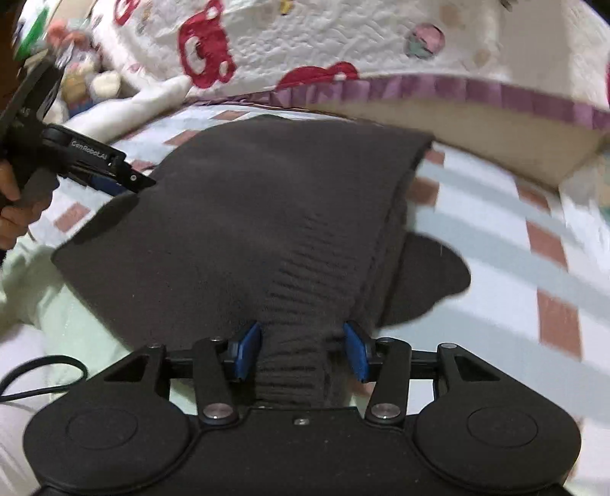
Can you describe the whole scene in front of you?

Your black gripper with blue-tipped fingers is at the bottom, by the ribbed edge of a dark grey knit cloth, while a hand at the left holds another black gripper at the cloth's side. Beneath is a surface covered in white, grey and brown checked fabric. Behind it are a white quilted cloth with red designs and a purple ruffled edge, and what look like soft toys at the upper left.

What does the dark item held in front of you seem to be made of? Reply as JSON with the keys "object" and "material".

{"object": "dark grey folded item", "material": "knit fabric"}

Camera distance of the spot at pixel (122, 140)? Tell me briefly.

Roughly 20 inches.

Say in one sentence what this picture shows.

A dark grey piece of knit fabric is held up over a bed-like surface by your black gripper in front and another black gripper at the left.

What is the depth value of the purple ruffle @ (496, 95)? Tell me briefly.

Roughly 13 inches from the viewpoint.

